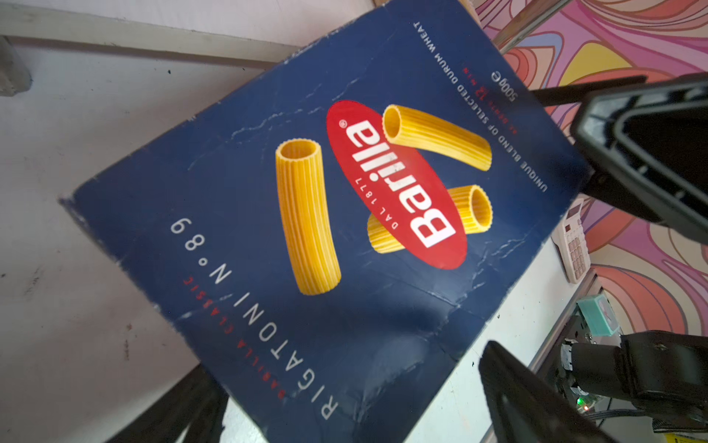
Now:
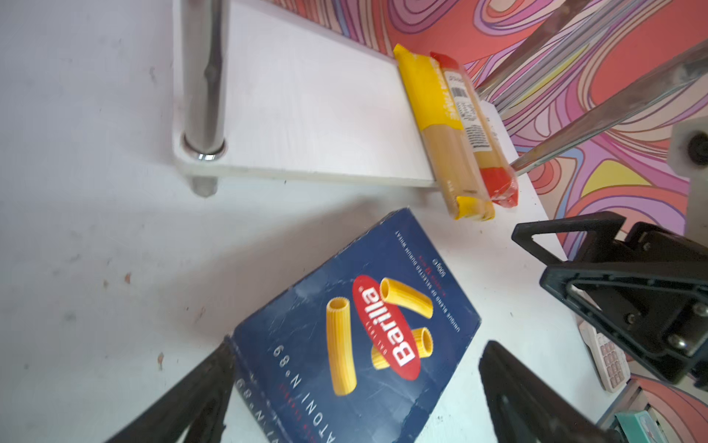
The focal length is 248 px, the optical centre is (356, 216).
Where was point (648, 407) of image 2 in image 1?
[601, 289]
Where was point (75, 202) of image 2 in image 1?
out of view
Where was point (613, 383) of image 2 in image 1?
[577, 275]
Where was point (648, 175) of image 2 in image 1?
[630, 55]
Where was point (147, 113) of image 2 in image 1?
out of view
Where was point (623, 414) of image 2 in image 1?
[583, 300]
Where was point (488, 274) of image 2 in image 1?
hidden
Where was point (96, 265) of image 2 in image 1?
out of view
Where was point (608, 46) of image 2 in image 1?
out of view
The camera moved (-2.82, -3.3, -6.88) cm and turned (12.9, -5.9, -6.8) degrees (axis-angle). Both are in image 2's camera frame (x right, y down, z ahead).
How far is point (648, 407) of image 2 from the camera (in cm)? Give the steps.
Match in image 1: (601, 289)
Lens distortion: small, but non-square pixels can throw off triangulation
Estimated depth ≈ 51.7 cm
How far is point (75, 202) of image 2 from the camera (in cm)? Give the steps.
Match in image 1: out of view, so can't triangulate
Estimated depth ≈ 19.2 cm
